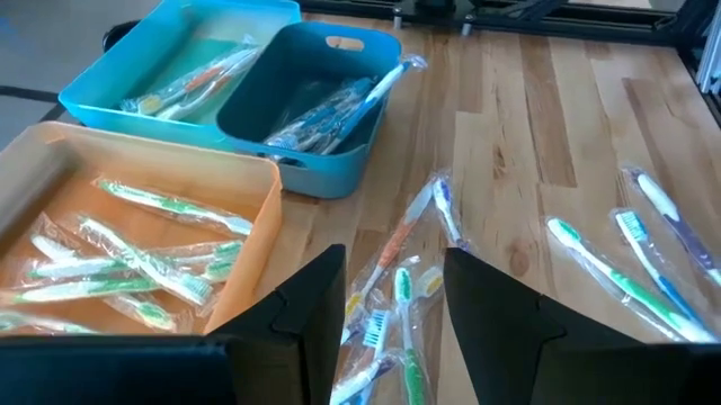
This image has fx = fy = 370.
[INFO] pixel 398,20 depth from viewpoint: 0.566 m.
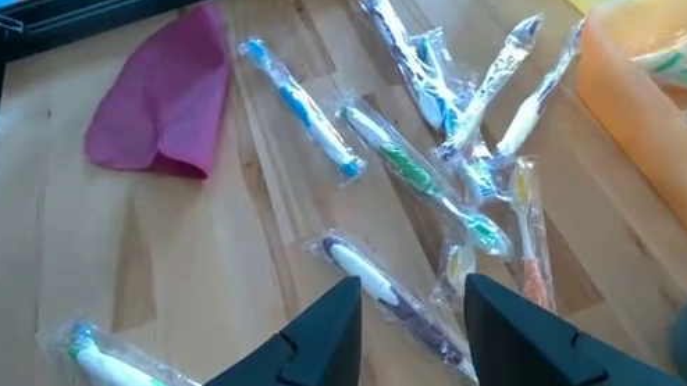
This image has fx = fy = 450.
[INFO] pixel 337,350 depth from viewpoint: 0.069 m.
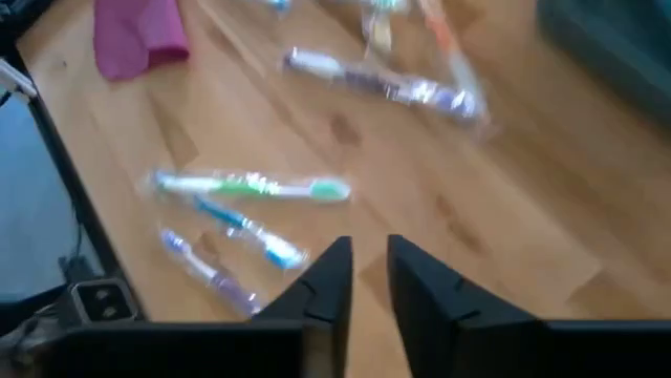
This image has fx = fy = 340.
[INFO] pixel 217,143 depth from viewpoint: 0.327 m.
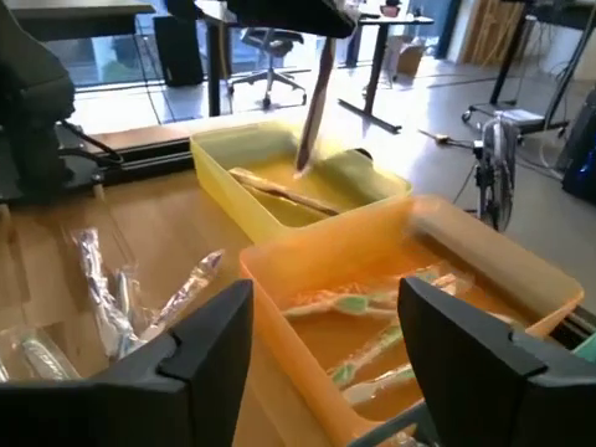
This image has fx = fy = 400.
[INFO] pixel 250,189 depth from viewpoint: 0.555 m.
